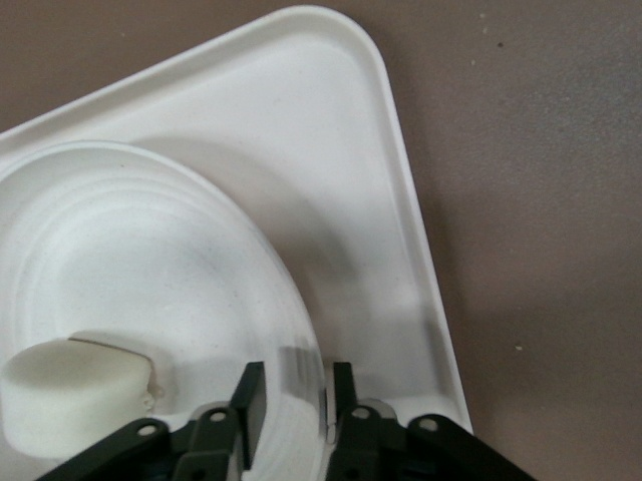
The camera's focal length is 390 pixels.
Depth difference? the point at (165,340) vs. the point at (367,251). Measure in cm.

2.9

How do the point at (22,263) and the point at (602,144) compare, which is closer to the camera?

point at (602,144)

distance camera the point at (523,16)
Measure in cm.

13.4

